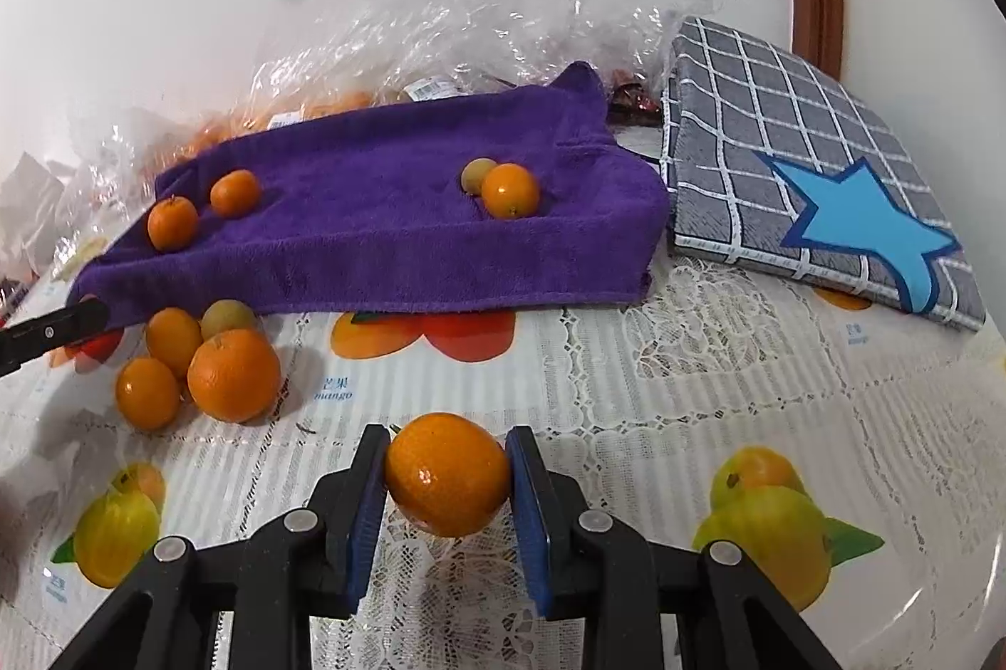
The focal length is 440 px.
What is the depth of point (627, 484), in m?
0.128
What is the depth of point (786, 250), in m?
0.165
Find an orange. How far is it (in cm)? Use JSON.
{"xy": [446, 475], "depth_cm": 9.6}
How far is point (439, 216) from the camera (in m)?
0.247
